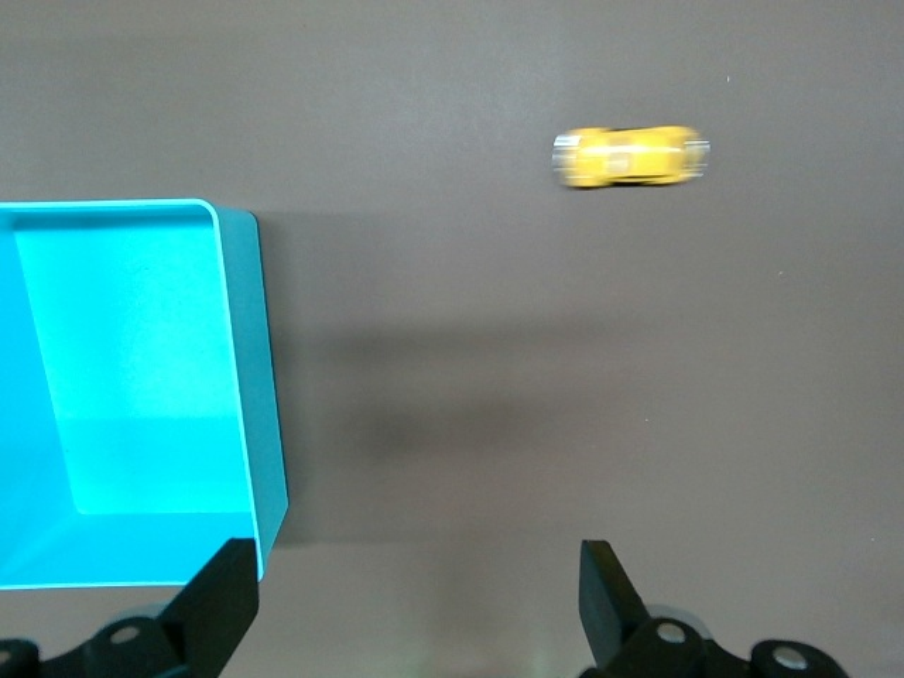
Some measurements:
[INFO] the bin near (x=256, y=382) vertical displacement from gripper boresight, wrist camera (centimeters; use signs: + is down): -0.5
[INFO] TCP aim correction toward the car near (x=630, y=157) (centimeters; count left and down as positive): (-16.0, -19.7)
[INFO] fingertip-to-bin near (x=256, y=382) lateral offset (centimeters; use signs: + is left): 15.9
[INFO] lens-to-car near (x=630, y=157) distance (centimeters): 47.1
